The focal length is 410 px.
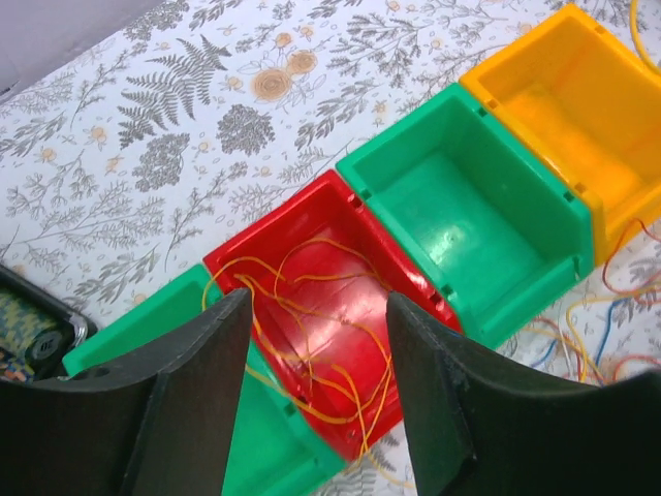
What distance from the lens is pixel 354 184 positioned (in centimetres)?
29.8

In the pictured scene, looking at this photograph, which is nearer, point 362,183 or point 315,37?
point 362,183

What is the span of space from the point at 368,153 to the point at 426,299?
0.378 feet

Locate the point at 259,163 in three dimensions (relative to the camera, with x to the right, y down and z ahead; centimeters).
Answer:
(-6.2, -8.7, 40.1)

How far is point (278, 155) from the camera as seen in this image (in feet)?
1.318

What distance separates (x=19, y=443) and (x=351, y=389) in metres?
0.311

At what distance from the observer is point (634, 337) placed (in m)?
0.327

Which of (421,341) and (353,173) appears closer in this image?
(421,341)

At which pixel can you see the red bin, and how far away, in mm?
(271, 217), 295 mm

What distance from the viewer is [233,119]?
418mm

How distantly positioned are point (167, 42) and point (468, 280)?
0.412 metres

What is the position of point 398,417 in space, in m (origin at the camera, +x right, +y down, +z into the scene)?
(0.055, 0.121, 0.294)

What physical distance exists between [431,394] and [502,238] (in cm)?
30.1

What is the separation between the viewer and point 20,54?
44.0cm

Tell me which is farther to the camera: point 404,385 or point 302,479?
point 302,479

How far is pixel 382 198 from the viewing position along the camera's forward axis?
376mm

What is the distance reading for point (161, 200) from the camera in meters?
0.400

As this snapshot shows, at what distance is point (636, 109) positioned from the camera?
324 millimetres
